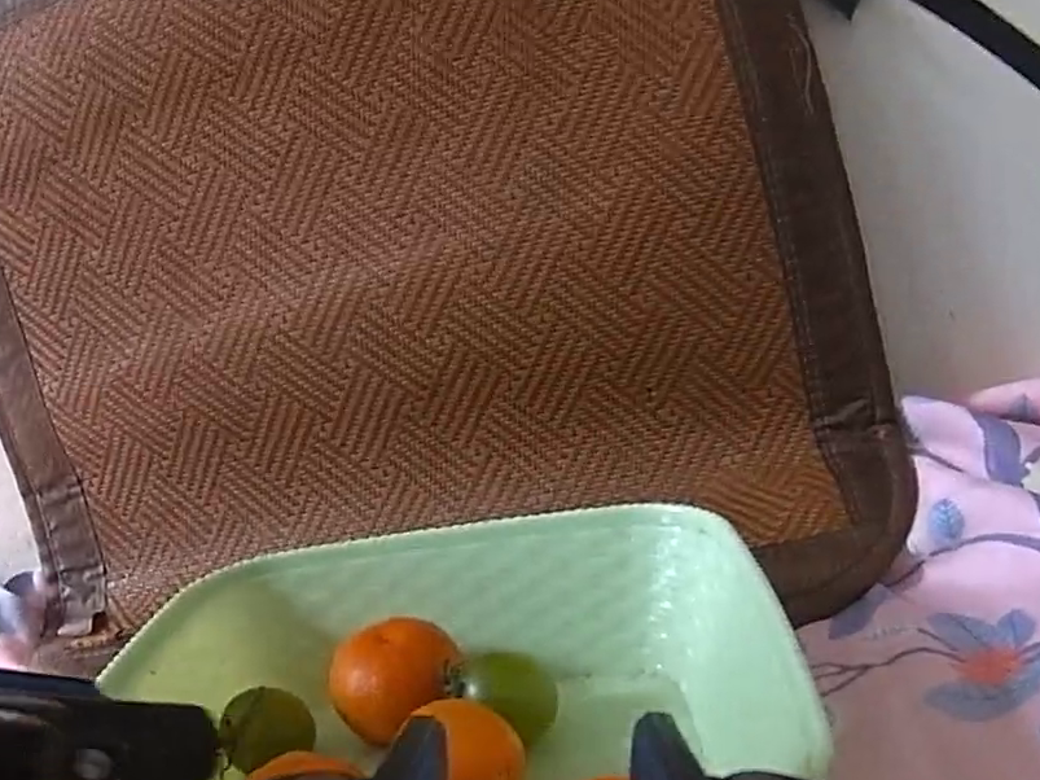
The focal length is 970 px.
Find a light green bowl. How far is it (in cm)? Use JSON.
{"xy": [645, 607], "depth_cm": 28.6}
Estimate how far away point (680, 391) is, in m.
0.367
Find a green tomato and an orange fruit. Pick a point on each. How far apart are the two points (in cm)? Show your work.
Green tomato: pixel (508, 683), depth ≈ 25.1 cm
Orange fruit: pixel (386, 671), depth ≈ 26.2 cm
Difference across the image ≈ 3.4 cm
Depth difference = 26.2 - 25.1 = 1.1 cm
Distance = √(difference across the image² + depth difference²) = √(3.4² + 1.1²) = 3.6 cm
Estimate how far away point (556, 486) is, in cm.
38.2
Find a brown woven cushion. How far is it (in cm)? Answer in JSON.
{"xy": [400, 167], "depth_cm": 34.3}
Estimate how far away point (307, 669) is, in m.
0.297
